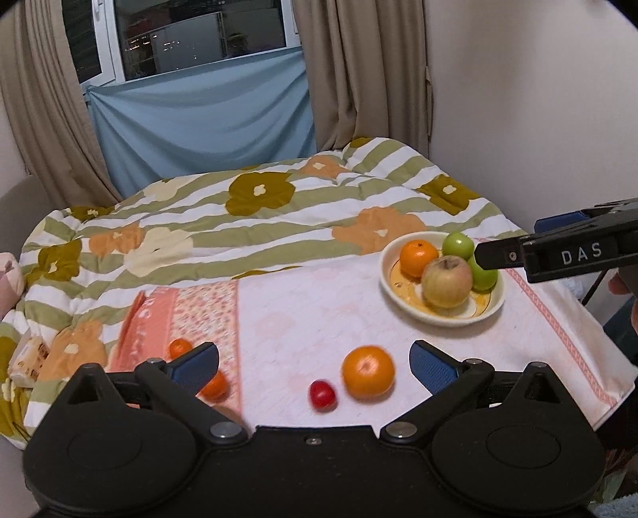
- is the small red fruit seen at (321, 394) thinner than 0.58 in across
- no
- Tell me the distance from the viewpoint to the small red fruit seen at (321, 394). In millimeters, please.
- Estimated at 296 mm.
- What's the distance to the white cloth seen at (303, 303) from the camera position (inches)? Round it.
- It's 17 in away.
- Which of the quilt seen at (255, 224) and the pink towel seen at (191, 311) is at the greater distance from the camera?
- My answer is the quilt.
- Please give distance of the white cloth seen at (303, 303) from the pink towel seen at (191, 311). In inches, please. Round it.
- Estimated: 7 in.
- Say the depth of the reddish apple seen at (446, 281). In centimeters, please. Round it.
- The reddish apple seen at (446, 281) sits about 35 cm away.
